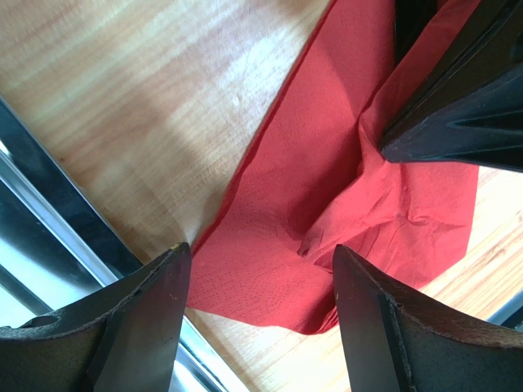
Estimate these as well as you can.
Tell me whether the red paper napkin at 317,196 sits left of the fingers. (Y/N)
N

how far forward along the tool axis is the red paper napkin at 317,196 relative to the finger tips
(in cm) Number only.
3.1

